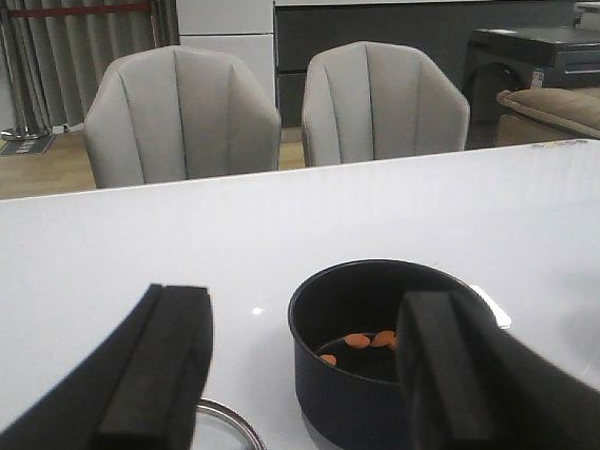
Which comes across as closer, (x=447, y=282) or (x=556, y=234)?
(x=447, y=282)

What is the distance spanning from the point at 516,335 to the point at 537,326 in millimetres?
32

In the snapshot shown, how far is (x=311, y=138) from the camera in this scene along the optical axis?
130.5 centimetres

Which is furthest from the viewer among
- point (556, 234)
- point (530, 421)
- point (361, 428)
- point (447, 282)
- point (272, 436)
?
point (556, 234)

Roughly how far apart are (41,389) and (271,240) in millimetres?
339

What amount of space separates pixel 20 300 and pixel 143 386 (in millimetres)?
612

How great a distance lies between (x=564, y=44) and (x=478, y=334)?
2102 mm

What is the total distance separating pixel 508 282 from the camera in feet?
2.064

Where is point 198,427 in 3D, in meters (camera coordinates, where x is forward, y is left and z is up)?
(0.441, 0.084, -0.167)

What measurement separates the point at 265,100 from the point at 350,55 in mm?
296

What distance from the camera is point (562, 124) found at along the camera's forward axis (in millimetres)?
1640

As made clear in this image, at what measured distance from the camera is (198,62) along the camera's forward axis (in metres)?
1.337

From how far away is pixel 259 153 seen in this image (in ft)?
4.339

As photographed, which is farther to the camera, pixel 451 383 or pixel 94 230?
pixel 94 230

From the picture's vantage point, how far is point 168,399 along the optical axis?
0.261 ft

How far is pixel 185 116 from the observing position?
1344mm

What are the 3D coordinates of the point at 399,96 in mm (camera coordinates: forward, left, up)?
(1422, -276, 358)

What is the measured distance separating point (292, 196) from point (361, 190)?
12.0cm

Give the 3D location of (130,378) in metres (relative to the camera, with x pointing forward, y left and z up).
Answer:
(0.082, 0.026, -0.024)

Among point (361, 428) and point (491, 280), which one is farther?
point (491, 280)

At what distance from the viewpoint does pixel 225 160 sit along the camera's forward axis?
1365mm

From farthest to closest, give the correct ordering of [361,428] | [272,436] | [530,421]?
[272,436] → [361,428] → [530,421]

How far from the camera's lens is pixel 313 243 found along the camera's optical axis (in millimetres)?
722
